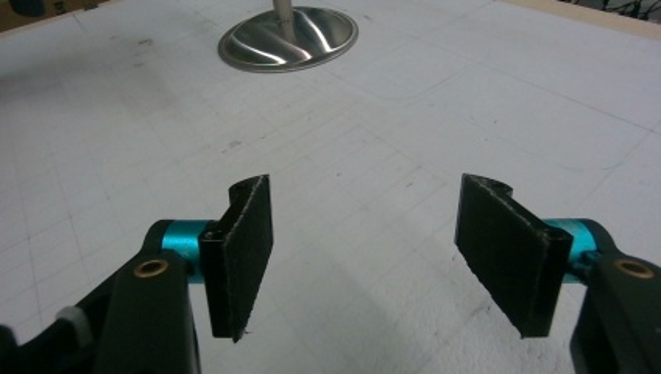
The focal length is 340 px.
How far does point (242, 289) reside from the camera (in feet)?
0.254

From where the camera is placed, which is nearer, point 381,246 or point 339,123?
point 381,246

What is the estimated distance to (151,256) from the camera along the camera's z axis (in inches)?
2.76

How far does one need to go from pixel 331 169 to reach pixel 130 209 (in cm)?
13.0

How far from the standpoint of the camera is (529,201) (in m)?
0.190

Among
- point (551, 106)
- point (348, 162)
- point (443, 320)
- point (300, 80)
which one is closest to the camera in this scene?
point (443, 320)

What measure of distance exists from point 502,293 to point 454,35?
317 millimetres

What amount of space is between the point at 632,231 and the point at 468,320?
10.2 centimetres

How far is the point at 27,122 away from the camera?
0.294 meters

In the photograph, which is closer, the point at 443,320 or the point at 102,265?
the point at 443,320

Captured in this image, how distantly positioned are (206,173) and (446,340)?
0.573 ft

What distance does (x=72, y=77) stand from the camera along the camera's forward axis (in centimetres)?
34.5

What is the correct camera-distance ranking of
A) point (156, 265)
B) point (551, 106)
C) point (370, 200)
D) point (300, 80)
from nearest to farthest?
point (156, 265) → point (370, 200) → point (551, 106) → point (300, 80)

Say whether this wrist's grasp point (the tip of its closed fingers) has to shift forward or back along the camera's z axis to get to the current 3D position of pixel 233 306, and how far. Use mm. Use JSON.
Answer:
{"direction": "back", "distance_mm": 40}

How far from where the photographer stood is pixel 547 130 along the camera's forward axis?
0.227m

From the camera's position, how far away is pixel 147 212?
0.689 ft

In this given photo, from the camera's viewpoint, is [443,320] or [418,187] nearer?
[443,320]

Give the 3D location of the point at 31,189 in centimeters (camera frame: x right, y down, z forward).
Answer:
(-20.8, 0.2, 23.5)

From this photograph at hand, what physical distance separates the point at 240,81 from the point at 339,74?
8.9cm

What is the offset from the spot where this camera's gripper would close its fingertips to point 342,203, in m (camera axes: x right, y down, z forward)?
(-0.002, 0.003, 0.088)

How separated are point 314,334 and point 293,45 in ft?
0.890

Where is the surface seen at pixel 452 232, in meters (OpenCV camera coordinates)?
(0.065, 0.025, 0.180)

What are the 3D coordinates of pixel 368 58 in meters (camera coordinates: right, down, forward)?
(0.036, -0.120, 0.316)

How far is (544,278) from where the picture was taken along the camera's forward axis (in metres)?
0.068

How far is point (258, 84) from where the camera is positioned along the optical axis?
30.0 centimetres

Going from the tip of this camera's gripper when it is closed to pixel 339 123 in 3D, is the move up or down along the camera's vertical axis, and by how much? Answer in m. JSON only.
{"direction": "up", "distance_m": 0.053}

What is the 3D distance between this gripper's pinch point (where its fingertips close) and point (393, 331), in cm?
7.1
